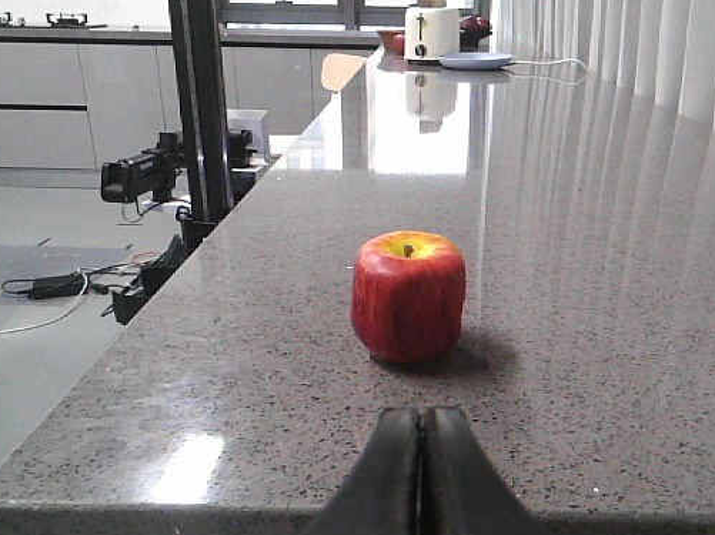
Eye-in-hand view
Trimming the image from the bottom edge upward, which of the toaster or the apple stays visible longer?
The toaster.

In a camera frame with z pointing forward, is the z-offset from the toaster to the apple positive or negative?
Negative.

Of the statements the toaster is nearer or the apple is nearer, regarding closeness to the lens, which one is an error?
The toaster is nearer.

